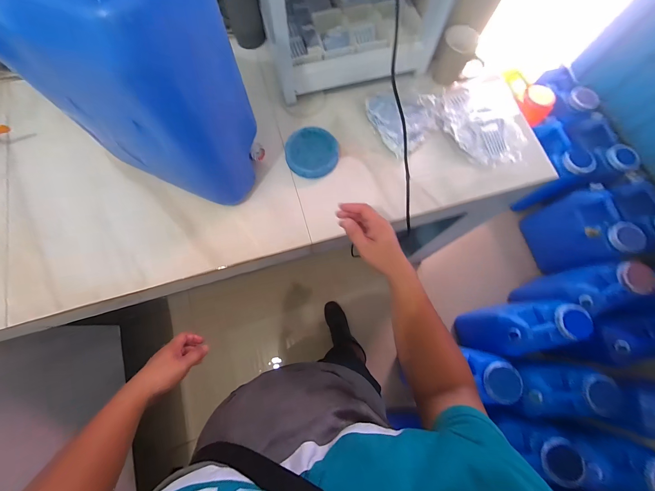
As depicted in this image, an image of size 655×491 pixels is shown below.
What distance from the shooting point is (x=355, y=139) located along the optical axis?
653mm

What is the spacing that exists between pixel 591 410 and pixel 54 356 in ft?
5.689

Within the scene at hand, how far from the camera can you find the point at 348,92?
66.9 cm

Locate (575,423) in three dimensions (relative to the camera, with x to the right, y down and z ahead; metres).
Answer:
(0.865, 0.619, 0.963)

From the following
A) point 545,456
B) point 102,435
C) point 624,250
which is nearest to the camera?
point 102,435

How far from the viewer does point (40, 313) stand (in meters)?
0.521

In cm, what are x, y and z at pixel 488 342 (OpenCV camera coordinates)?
(66.3, 40.0, 113.5)

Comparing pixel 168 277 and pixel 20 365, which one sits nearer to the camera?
pixel 168 277

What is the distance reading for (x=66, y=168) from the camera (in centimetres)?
61.2

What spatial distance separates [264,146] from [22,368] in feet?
2.574

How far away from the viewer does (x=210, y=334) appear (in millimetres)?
1449

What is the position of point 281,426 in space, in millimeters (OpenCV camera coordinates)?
(-57, 225, 341)

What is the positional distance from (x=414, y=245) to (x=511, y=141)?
0.557 metres

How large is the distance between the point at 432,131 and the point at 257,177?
40.9 cm

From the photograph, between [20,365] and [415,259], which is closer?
[20,365]

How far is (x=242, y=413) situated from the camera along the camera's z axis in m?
0.407

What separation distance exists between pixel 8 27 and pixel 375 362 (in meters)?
1.442

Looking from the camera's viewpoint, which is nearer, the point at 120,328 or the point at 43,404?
the point at 43,404

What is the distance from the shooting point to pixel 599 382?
982 millimetres

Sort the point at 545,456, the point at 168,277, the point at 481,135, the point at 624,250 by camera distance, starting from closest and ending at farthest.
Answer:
the point at 168,277
the point at 481,135
the point at 545,456
the point at 624,250

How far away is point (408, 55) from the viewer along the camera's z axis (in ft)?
2.091

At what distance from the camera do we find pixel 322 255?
1.431 metres

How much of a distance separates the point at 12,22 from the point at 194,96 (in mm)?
166
